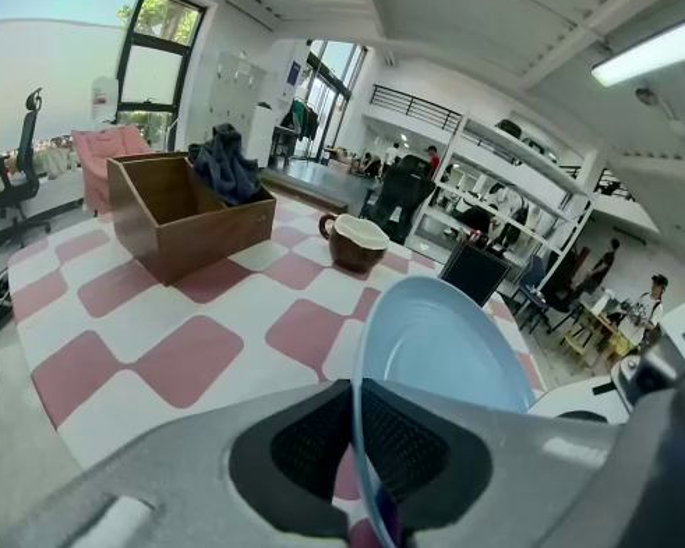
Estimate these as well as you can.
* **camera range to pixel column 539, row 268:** 178 cm
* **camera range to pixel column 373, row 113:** 515 cm
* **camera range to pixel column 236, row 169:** 26 cm
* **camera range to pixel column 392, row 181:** 184 cm
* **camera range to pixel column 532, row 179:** 190 cm
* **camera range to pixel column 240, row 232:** 28 cm
